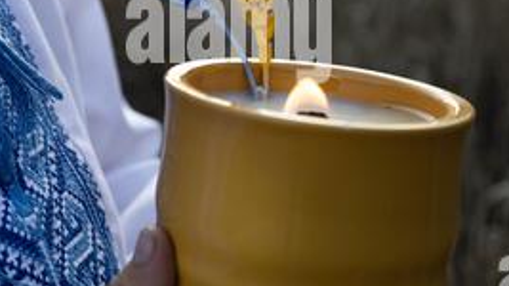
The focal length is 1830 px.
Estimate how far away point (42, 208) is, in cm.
62.3
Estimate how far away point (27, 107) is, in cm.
63.1
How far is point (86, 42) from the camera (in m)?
0.794
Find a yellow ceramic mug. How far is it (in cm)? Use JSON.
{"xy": [307, 189], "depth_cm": 47.8}
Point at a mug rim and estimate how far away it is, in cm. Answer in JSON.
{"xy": [260, 115], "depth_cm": 47.6}
